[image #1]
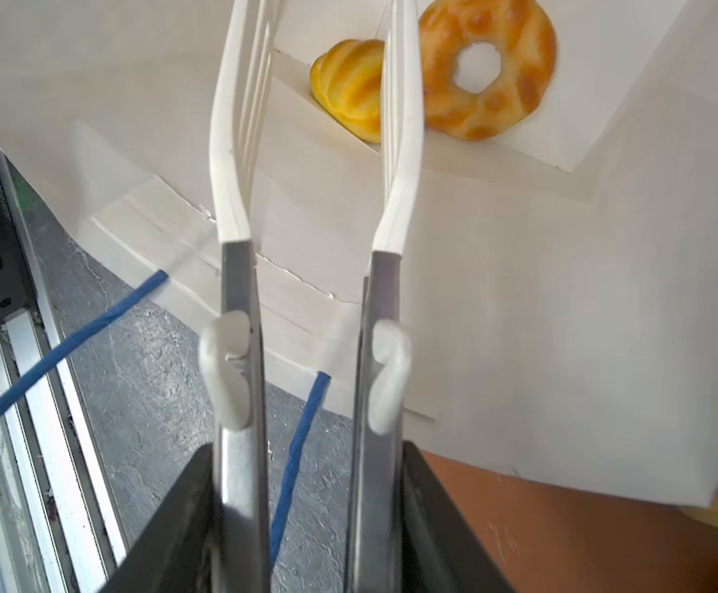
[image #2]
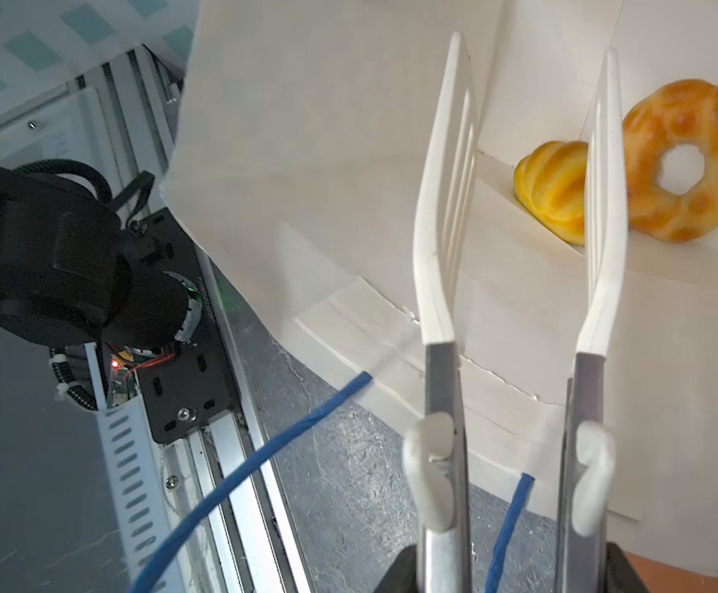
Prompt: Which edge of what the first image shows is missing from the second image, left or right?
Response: right

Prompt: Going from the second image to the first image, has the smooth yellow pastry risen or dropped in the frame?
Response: risen

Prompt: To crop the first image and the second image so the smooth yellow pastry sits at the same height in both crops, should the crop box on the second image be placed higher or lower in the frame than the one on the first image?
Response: lower

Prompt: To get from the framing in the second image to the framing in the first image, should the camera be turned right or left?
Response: right

